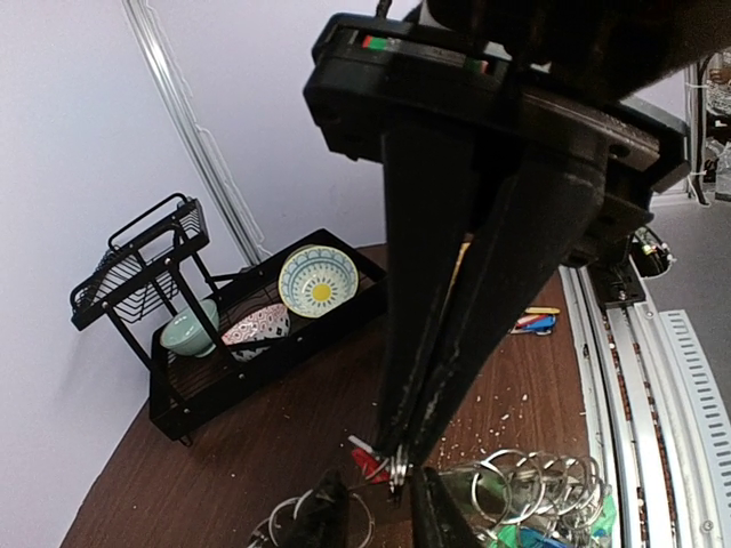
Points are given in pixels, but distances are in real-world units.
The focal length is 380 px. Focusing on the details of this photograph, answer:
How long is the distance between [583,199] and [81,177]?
74.8 centimetres

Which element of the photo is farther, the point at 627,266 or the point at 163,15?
the point at 163,15

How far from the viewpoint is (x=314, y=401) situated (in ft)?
1.614

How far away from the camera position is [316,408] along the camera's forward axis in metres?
0.480

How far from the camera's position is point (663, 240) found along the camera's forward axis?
19.79 inches

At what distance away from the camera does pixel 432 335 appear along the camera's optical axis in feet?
0.263

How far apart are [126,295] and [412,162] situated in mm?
427

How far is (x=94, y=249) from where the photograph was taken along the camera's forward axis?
1.802ft

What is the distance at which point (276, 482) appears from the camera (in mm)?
401

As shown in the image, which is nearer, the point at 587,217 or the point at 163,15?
the point at 587,217

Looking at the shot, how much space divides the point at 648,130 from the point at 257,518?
466 millimetres

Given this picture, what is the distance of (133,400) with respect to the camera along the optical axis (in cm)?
58.5

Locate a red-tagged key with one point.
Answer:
[371,462]

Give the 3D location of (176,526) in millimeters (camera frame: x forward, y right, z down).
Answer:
(373, -252, 304)

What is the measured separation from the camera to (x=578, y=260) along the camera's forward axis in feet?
0.389

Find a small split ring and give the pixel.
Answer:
(396, 468)

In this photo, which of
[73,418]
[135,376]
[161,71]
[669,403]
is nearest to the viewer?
[669,403]

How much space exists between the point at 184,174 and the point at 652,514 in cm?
97.5

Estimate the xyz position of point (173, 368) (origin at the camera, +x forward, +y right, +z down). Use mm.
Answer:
(639, -381, 155)
